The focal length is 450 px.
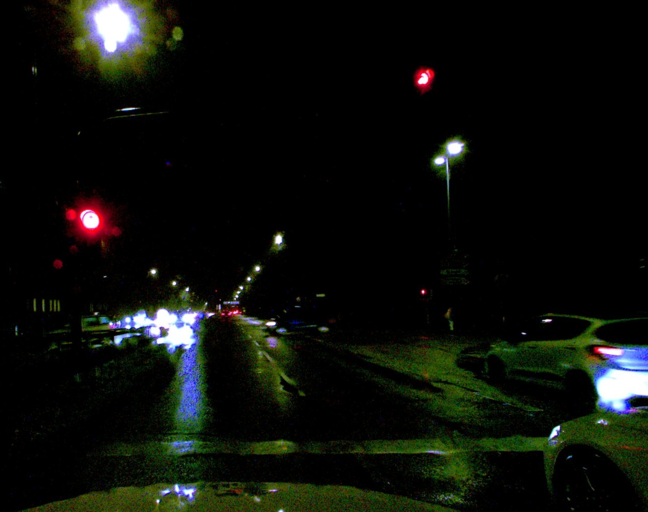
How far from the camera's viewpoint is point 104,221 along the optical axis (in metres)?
8.42

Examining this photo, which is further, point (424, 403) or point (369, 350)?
point (369, 350)

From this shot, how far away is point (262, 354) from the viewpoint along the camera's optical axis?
15287mm

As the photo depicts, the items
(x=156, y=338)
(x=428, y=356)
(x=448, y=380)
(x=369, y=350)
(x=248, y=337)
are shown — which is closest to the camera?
(x=448, y=380)

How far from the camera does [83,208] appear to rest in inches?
323

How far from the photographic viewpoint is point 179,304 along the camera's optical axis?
4014 centimetres

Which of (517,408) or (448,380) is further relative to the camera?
(448,380)

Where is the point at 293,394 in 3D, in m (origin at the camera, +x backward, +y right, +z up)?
(-8.37, -0.54, -2.56)

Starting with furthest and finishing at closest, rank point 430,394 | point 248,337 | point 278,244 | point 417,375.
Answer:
point 278,244
point 248,337
point 417,375
point 430,394

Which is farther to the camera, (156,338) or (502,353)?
(156,338)

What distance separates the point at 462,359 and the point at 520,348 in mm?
5411

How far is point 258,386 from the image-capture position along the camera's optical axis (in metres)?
9.08

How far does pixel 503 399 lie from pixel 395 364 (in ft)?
16.0

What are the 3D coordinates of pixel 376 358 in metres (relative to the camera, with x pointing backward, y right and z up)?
(-14.30, 1.61, -3.13)

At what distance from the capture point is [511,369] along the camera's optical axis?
9478 mm

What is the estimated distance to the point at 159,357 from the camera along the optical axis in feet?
41.5

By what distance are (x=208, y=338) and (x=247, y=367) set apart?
3014cm

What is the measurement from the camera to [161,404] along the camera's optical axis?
718 cm

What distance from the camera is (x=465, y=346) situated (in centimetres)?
1876

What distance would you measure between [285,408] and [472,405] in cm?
297

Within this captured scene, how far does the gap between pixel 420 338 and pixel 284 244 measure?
120 feet

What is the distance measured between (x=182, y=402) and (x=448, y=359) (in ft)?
29.9

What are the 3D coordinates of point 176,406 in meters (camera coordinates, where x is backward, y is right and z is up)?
(-7.02, -2.42, -2.46)
